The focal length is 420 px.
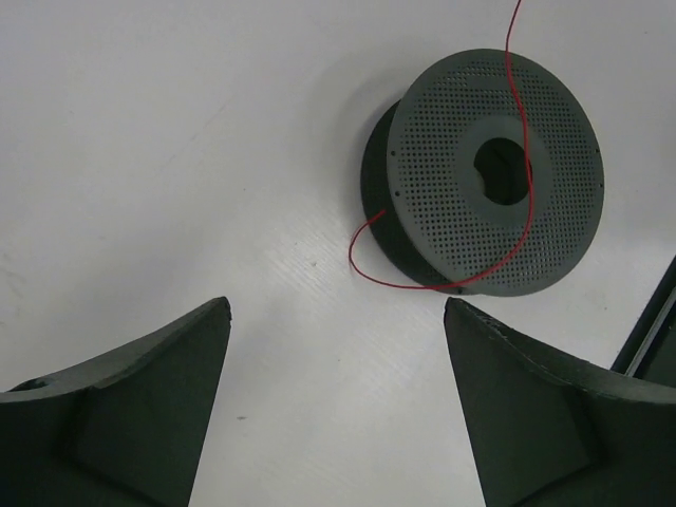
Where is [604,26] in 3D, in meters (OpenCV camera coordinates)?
(0.291, -0.256, 0.451)

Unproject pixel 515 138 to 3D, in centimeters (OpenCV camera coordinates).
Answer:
(14.1, -9.7, 33.1)

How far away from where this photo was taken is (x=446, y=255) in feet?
1.009

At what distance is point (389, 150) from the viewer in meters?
0.301

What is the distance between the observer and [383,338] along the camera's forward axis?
358 millimetres

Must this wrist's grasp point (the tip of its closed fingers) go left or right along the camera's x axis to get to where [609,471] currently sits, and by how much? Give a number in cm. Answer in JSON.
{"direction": "right", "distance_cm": 4.2}

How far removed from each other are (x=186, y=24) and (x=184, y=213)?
6.04 inches

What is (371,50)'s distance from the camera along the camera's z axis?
37.2 cm

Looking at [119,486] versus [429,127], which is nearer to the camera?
[119,486]

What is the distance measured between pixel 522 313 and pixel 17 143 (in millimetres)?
441

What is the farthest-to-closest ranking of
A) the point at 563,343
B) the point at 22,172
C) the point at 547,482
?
the point at 563,343
the point at 22,172
the point at 547,482

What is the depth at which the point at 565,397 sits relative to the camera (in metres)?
0.070

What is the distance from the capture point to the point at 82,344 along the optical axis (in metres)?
0.296

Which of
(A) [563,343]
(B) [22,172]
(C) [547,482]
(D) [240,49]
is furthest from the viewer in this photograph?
(A) [563,343]

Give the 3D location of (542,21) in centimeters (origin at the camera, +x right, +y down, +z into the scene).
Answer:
(21.1, -24.9, 42.8)

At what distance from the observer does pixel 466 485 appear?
14.62 inches

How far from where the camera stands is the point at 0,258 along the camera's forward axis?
286 mm

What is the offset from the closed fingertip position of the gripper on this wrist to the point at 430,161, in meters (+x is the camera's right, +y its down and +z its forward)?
(0.069, -0.092, 0.162)

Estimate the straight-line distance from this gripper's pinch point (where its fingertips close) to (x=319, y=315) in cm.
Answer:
19.7

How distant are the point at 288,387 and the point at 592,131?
0.334 metres

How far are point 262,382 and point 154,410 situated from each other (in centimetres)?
24.8

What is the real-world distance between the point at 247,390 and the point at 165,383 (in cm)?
24.3

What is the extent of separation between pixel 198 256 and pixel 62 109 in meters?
0.144

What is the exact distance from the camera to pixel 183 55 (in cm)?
32.7

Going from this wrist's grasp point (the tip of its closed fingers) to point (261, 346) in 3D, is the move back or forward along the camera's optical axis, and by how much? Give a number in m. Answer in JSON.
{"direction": "forward", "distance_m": 0.180}

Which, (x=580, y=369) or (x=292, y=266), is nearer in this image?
(x=580, y=369)

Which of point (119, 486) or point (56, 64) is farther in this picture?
point (56, 64)
